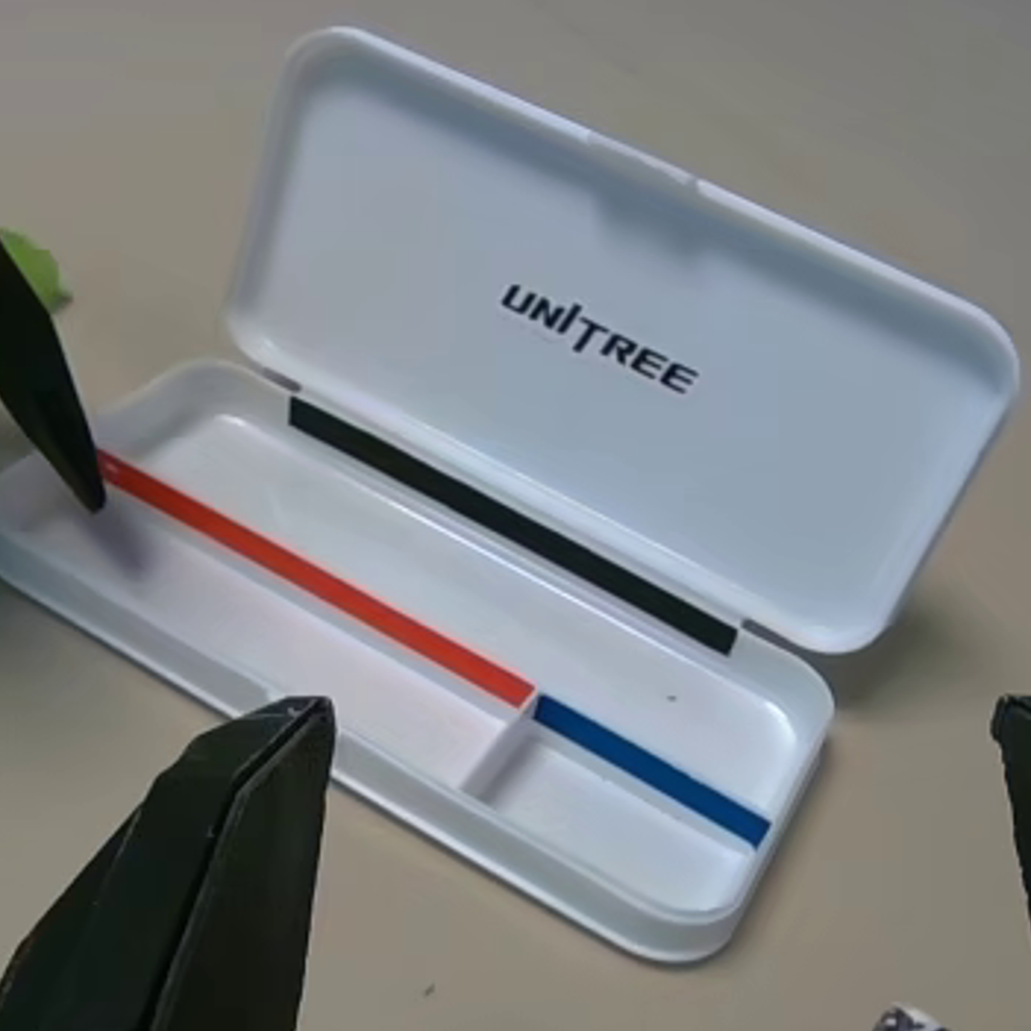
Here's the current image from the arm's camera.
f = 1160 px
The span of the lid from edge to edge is 8.8 cm.
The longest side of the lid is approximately 18.5 cm.
